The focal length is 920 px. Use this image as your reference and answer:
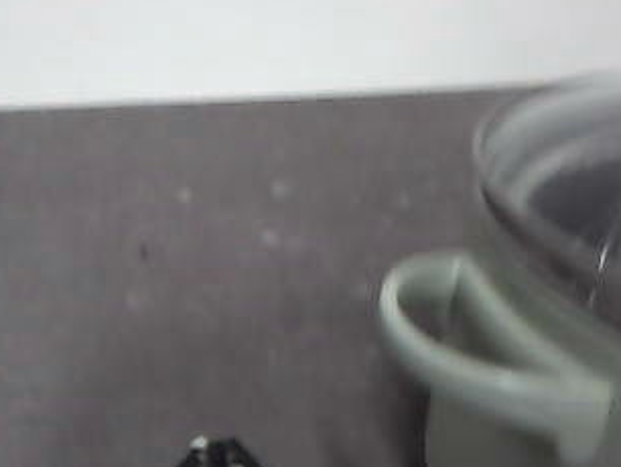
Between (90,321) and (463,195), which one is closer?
(90,321)

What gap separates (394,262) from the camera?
529 mm

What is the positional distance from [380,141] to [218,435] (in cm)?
36.5

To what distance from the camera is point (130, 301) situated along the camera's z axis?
47.9 cm

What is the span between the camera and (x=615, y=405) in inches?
8.71

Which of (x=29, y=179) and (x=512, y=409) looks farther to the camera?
(x=29, y=179)

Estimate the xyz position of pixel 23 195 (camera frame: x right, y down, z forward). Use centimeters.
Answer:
(-18.9, -2.5, 59.4)

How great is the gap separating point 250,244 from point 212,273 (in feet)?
0.13

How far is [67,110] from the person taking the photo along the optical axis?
0.75m

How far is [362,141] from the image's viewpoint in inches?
27.60

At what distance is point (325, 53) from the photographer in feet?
2.57

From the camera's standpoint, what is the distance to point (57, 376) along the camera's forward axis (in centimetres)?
41.5

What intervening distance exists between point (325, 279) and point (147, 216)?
132 mm

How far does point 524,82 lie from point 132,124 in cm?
34.4

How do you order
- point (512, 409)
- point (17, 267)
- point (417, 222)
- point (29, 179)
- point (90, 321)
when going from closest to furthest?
point (512, 409)
point (90, 321)
point (17, 267)
point (417, 222)
point (29, 179)

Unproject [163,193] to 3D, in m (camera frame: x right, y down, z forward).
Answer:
(-0.097, -0.026, 0.604)

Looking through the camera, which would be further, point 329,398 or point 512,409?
point 329,398

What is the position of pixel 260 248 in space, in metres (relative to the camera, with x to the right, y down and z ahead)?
(-0.029, 0.009, 0.538)

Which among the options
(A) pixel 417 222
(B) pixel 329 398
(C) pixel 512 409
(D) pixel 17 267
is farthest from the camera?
(A) pixel 417 222

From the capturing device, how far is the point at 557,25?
2.681 ft

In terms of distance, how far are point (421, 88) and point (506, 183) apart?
537 mm

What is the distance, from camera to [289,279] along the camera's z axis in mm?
507

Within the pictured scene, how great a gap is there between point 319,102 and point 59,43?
0.22 m
